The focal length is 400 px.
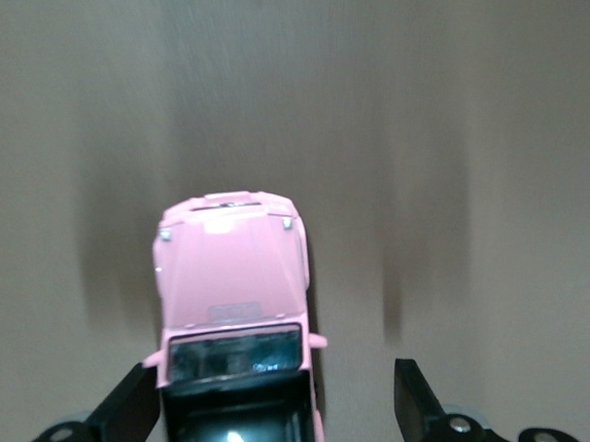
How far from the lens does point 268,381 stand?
12.7 cm

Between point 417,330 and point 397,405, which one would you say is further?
point 417,330

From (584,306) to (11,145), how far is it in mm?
235

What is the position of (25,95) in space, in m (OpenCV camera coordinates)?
(-0.096, -0.045, 0.143)

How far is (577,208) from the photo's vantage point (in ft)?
0.527

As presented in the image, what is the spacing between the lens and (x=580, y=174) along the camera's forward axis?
0.159m

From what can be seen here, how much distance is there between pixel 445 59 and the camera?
0.151 metres

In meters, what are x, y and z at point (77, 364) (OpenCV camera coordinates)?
(-0.084, 0.055, 0.155)

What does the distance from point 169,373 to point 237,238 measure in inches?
1.90

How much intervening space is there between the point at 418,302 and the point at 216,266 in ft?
0.271

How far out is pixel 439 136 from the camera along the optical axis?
0.154 m

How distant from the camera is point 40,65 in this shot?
0.143 m

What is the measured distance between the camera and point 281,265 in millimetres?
137

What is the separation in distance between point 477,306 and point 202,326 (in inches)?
4.32

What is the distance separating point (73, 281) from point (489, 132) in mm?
171

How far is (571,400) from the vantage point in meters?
0.170

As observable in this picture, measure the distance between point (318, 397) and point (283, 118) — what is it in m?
0.114

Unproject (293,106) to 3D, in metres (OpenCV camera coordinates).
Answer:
(0.000, -0.043, 0.149)

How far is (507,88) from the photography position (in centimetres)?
15.4
